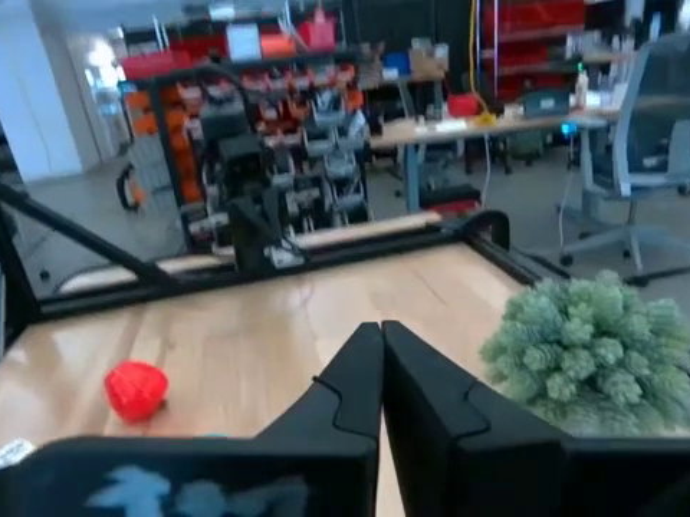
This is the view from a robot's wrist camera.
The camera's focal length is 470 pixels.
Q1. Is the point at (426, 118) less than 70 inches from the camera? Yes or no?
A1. No.

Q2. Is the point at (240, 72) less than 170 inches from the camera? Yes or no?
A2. Yes.

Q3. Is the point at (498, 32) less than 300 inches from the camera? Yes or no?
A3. Yes.

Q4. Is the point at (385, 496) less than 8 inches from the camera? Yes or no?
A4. No.

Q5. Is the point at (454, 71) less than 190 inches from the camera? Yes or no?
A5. Yes.

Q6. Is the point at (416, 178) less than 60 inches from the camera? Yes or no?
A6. No.

